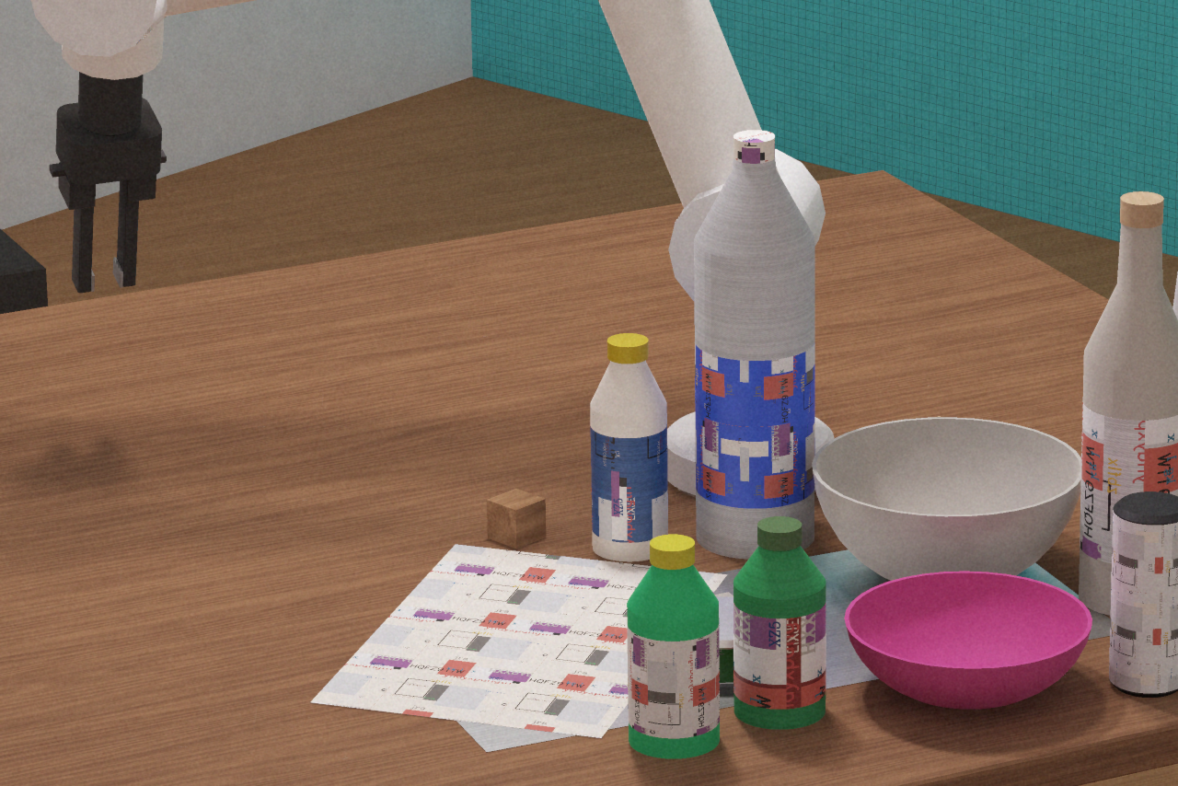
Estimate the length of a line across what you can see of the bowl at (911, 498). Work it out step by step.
Actual span: about 18.6 cm
Edge pixels: (820, 502), (1080, 492)
Span in pixels = sqrt((1080 - 820)^2 + (502 - 492)^2) = 260 px
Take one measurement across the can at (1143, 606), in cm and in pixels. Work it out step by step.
Actual span: about 14.1 cm
Edge pixels: (1143, 491), (1143, 697)
Span in pixels = 697 - 491 = 206 px
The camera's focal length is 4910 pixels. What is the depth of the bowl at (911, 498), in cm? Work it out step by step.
Depth = focal length * actual span / span in pixels = 4910 * 18.6 / 260 = 351.3 cm
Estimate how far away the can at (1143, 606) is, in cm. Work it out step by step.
Depth = focal length * actual span / span in pixels = 4910 * 14.1 / 206 = 336.1 cm
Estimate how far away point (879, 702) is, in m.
3.355
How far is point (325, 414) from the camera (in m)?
3.892
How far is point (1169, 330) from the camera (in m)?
3.428
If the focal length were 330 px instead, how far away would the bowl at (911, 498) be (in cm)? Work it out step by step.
Depth = focal length * actual span / span in pixels = 330 * 18.6 / 260 = 23.6 cm
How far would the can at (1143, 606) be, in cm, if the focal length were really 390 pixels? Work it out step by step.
Depth = focal length * actual span / span in pixels = 390 * 14.1 / 206 = 26.7 cm
